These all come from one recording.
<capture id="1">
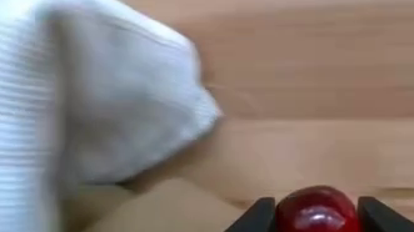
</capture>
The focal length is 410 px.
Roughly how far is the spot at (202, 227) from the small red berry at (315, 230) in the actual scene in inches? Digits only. 1.7
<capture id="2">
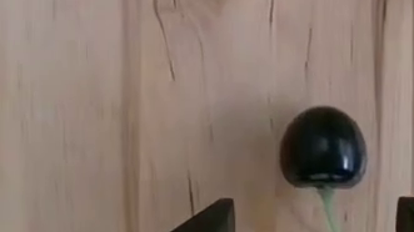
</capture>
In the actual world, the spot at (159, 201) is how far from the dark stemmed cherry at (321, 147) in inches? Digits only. 2.2
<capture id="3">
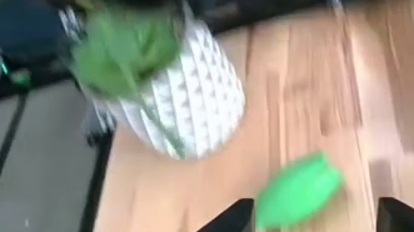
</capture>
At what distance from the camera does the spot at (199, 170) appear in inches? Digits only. 17.8
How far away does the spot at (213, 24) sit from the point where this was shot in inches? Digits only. 21.6
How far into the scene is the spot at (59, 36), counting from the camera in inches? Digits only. 28.5
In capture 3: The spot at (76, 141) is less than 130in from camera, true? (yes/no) Yes.
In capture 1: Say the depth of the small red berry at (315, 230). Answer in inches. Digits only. 3.6
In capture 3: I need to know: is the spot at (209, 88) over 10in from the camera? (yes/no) Yes.
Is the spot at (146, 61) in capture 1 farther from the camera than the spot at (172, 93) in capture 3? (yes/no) No.
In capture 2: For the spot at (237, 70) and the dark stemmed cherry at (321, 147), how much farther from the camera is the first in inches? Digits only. 0.8
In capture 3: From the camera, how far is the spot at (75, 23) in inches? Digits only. 21.8
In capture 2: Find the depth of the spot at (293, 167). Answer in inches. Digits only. 4.4
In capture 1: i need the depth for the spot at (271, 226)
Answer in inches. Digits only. 3.3
